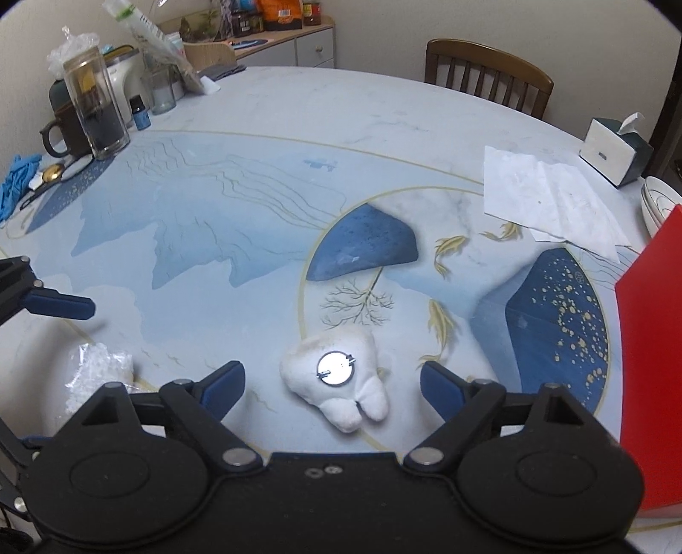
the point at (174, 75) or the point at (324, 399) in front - the point at (324, 399)
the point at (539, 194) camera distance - 278 mm
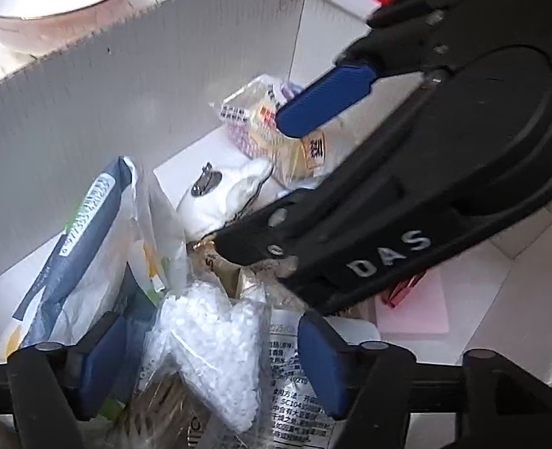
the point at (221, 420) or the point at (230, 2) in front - the point at (221, 420)
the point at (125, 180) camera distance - 165 mm
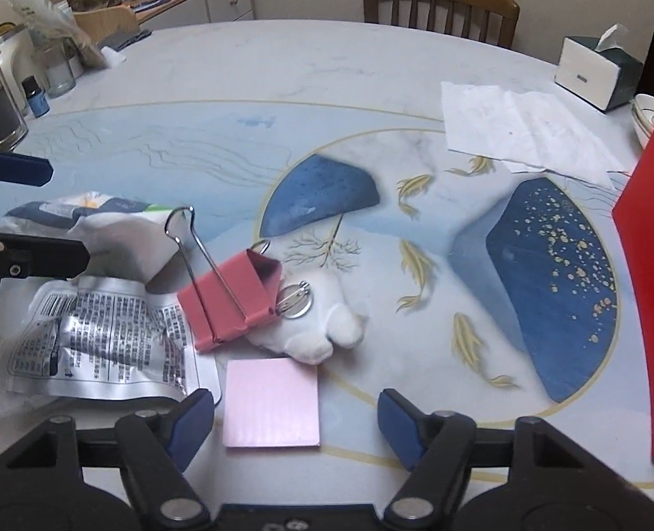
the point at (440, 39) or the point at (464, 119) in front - the point at (464, 119)
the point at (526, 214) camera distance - 257 mm
